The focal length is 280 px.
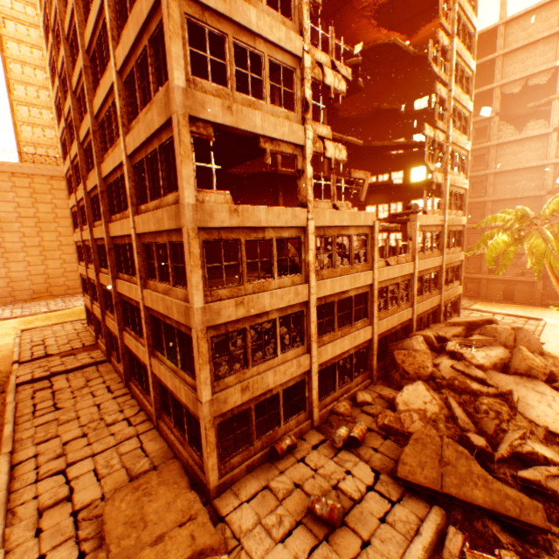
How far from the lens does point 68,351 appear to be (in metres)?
22.6

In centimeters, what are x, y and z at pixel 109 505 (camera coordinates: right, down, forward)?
(-520, 691, 855)

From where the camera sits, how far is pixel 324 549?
744cm

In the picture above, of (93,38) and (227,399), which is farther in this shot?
(93,38)

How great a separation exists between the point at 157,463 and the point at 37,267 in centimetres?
4264

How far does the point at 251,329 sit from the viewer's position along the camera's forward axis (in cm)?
1547

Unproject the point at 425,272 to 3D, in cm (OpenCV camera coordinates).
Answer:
(1031, -52, 1970)

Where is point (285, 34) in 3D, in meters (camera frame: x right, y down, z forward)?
(0.19, -8.38, 9.56)

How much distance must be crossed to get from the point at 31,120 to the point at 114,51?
5092 cm

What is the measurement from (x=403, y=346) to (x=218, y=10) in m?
16.5

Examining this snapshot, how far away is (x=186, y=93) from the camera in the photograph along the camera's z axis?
7.53 meters

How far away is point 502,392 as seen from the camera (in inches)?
509

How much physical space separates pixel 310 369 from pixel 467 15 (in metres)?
27.7

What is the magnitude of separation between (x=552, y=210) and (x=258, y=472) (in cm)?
2456

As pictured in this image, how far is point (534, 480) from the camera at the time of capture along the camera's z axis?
8.57m

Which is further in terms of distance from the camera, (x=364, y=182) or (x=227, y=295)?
(x=364, y=182)

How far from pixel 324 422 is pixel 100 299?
55.1ft

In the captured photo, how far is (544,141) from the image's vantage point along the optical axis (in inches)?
1156

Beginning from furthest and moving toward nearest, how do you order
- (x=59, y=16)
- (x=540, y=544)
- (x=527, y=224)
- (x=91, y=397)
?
(x=527, y=224) > (x=59, y=16) > (x=91, y=397) > (x=540, y=544)

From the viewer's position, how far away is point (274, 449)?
10.6 meters

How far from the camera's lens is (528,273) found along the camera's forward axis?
3167cm

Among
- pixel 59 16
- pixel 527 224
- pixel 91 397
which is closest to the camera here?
pixel 91 397

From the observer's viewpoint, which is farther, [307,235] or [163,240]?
[307,235]
